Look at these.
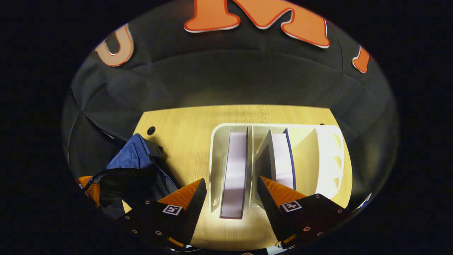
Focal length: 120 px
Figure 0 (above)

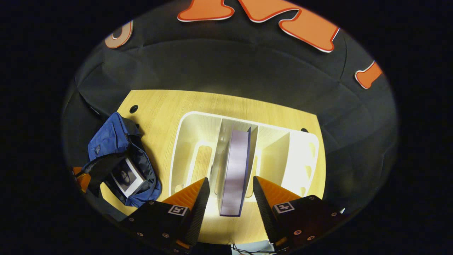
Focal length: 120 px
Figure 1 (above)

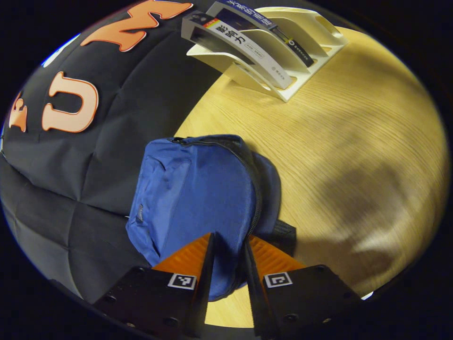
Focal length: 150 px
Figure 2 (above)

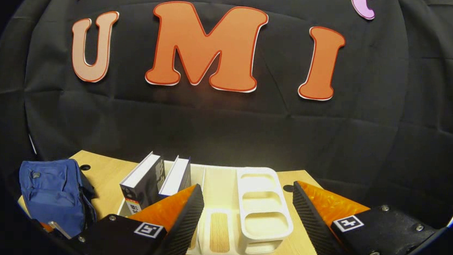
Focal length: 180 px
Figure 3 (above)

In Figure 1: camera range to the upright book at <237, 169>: 15 centimeters
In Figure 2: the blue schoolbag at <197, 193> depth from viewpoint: 19 centimeters
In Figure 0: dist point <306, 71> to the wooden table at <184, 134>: 55 centimeters
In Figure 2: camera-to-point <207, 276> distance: 7 centimeters
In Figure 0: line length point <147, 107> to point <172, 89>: 21 centimeters
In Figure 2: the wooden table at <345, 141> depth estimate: 15 centimeters
